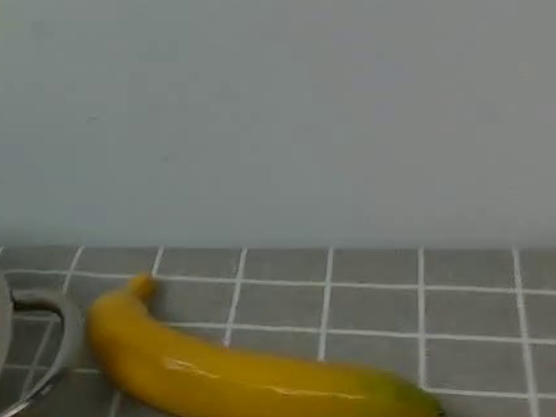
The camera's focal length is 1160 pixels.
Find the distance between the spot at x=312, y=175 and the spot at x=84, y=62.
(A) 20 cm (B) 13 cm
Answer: B
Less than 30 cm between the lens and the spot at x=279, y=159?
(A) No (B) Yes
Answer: A
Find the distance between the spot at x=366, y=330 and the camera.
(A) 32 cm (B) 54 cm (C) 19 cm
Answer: B
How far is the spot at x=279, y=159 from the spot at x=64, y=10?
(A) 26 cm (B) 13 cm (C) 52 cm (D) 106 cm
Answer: B
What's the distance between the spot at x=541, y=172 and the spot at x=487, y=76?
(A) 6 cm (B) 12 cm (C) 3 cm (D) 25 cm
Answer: A
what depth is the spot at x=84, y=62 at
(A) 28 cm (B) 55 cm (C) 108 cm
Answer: B
